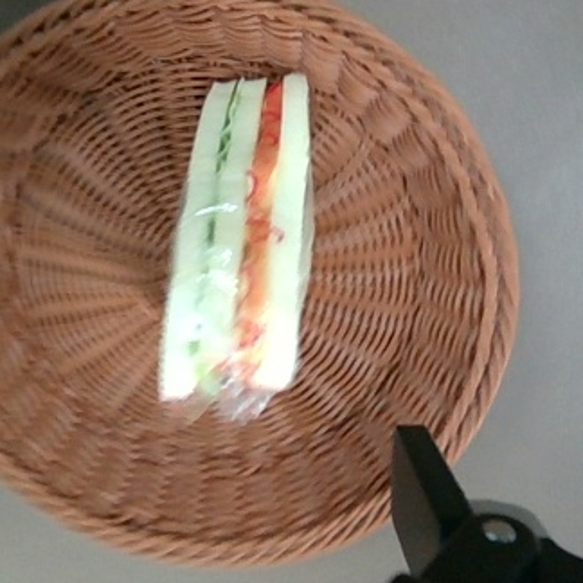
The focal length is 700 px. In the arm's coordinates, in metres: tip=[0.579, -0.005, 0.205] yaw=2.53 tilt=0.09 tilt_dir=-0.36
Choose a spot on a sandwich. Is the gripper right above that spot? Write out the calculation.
Sandwich: at (240, 240)
Going straight down, the gripper lands at: (275, 293)
Error right in the picture ≈ -0.014 m
Error up in the picture ≈ 0.017 m
Picture right, in the arm's axes = (cos(yaw), sin(yaw)) = (cos(2.53), sin(2.53)) = (-0.819, 0.574)
Picture up, in the arm's axes = (-sin(yaw), cos(yaw)) = (-0.574, -0.819)
Move = error right × picture right + error up × picture up = -0.014 × (-0.819, 0.574) + 0.017 × (-0.574, -0.819) = (0.002, -0.022) m
New position = tip + move = (0.579, -0.005) + (0.002, -0.022) = (0.581, -0.027) m
Distance to move = √(0.002² + (-0.022)²) = 0.022 m
Lined up (within 0.02 m)? 0.022 ≥ 0.02, so no
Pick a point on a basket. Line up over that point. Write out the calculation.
Basket: at (47, 303)
Going straight down, the gripper lands at: (275, 293)
Error right in the picture ≈ -0.134 m
Error up in the picture ≈ -0.040 m
Picture right, in the arm's axes = (cos(yaw), sin(yaw)) = (cos(2.53), sin(2.53)) = (-0.819, 0.574)
Picture up, in the arm's axes = (-sin(yaw), cos(yaw)) = (-0.574, -0.819)
Move = error right × picture right + error up × picture up = -0.134 × (-0.819, 0.574) + (-0.040) × (-0.574, -0.819) = (0.133, -0.044) m
New position = tip + move = (0.579, -0.005) + (0.133, -0.044) = (0.712, -0.049) m
Distance to move = √(0.133² + (-0.044)²) = 0.140 m
Lined up to begin with (within 0.02 m)? 0.140 ≥ 0.02, so no
